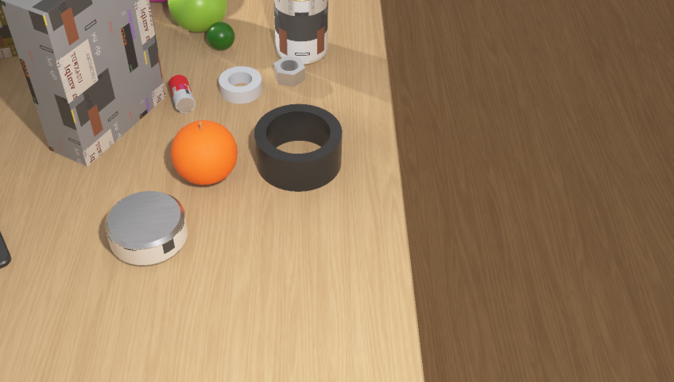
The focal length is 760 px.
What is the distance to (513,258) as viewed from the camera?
1697 millimetres

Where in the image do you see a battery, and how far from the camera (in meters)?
(181, 94), 0.982 meters

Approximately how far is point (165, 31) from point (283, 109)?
0.30 m

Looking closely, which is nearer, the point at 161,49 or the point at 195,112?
the point at 195,112

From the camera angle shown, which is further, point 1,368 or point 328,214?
point 328,214

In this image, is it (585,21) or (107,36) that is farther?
(585,21)

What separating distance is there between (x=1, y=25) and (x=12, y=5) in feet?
0.92

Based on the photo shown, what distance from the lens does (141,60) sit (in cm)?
94.3

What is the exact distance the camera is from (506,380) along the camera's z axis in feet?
4.86

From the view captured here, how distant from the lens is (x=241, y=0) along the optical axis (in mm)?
1189

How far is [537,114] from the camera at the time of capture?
2050 millimetres

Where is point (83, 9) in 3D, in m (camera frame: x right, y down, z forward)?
(-0.273, -0.195, 0.819)

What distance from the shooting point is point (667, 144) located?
6.478ft

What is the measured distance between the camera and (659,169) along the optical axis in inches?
75.07

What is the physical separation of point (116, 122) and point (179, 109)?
85mm

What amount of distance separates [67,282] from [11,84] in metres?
0.37

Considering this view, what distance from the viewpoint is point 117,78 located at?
2.993 feet

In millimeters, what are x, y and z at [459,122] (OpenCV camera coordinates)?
(323, -182, 2020)
